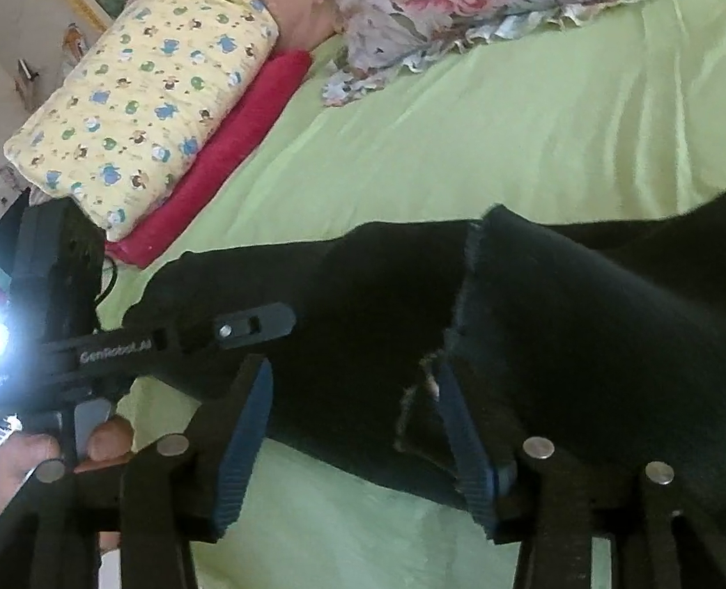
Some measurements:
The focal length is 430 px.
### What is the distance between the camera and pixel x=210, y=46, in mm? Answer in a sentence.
The camera is separated from pixel x=210, y=46 by 622 millimetres.

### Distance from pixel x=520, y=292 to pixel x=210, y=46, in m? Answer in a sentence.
Measured point to point, pixel x=210, y=46 and pixel x=520, y=292 are 0.716 metres apart.

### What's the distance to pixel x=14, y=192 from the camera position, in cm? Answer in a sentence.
The camera is separated from pixel x=14, y=192 by 211.1 centimetres.

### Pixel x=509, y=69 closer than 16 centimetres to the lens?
no

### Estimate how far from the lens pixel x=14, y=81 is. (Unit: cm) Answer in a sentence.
The depth of pixel x=14, y=81 is 188.7 centimetres.

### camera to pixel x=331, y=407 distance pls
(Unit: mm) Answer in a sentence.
The camera is separated from pixel x=331, y=407 by 216 millimetres.

